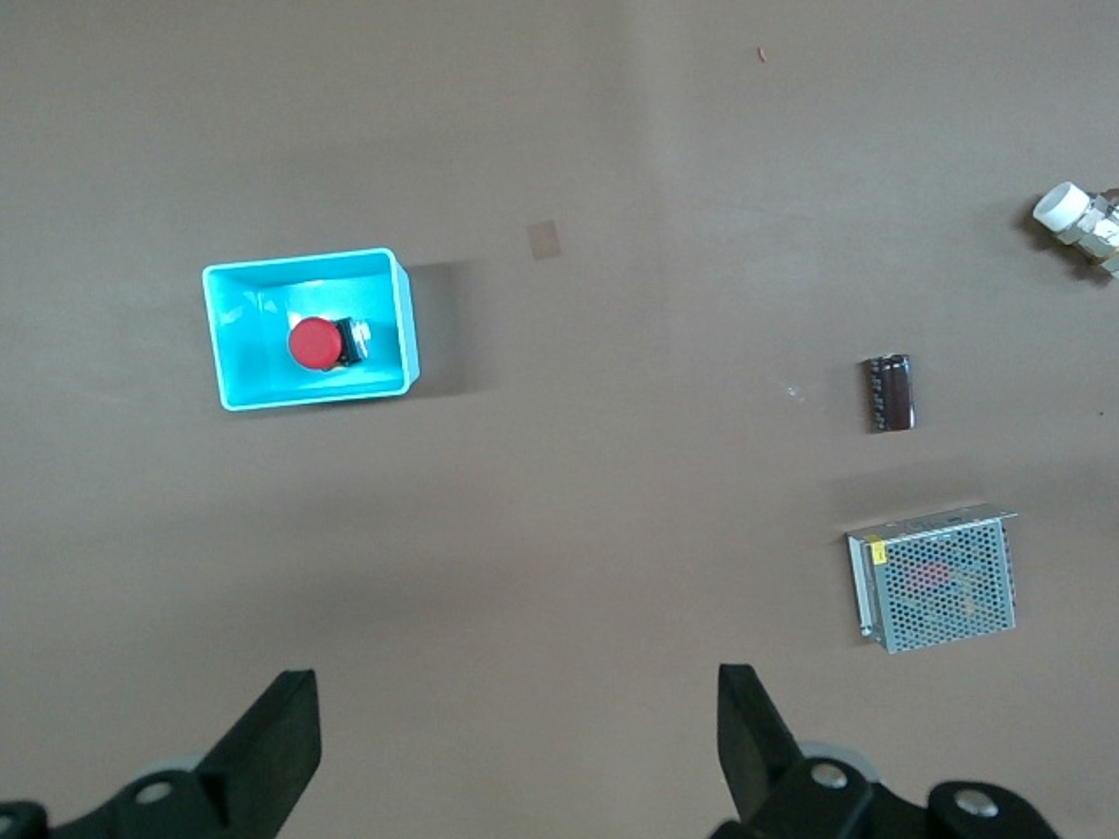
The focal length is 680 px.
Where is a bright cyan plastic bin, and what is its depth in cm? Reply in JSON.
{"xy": [254, 298], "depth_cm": 55.6}
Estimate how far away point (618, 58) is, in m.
0.548
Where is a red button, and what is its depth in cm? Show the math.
Position in the image: (317, 339)
Opposite edges: (289, 343), (341, 343)
Size in pixels = 341 - 289 = 52 px
Actual size ≈ 3.8 cm
Distance = focal length * actual size / size in pixels = 680 * 3.8 / 52 = 49.7 cm
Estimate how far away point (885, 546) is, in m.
0.556
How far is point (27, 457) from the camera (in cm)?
58.6
